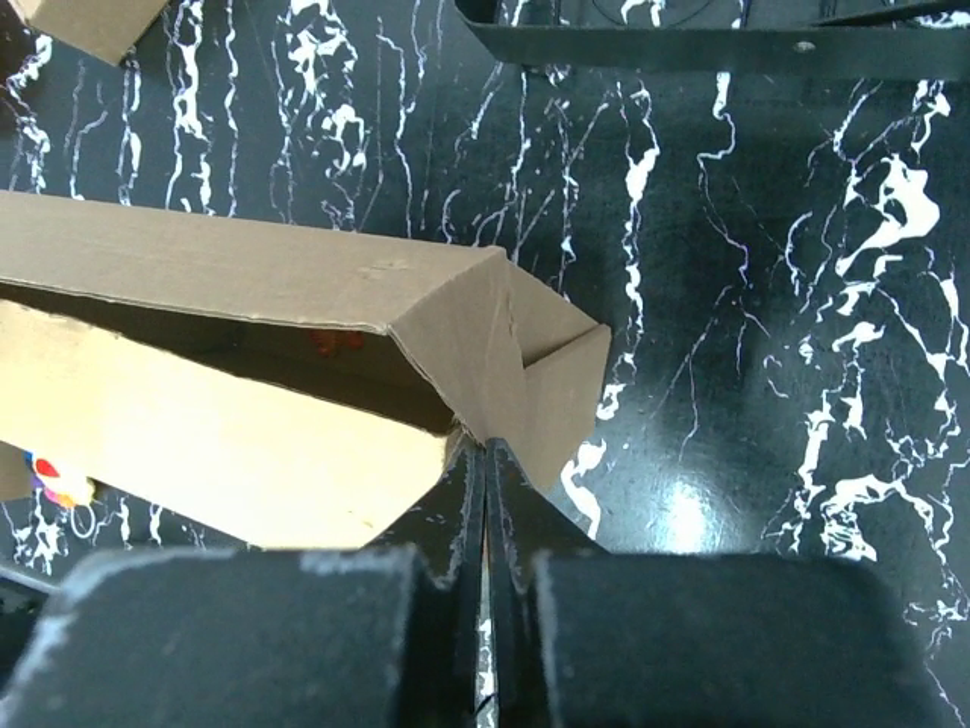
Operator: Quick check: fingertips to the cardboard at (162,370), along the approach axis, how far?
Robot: 4.3 centimetres
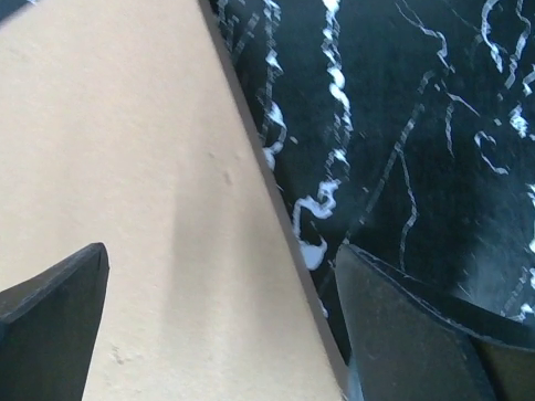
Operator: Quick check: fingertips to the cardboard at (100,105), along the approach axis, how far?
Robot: 10.7 centimetres
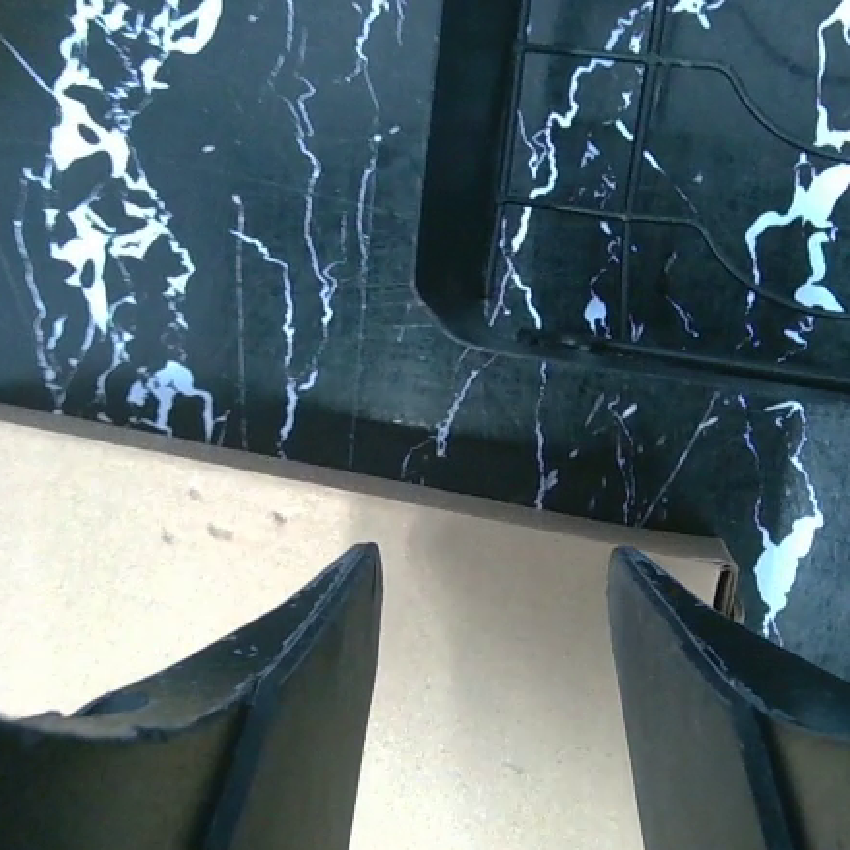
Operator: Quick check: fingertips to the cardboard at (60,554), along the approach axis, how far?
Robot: 3.8 centimetres
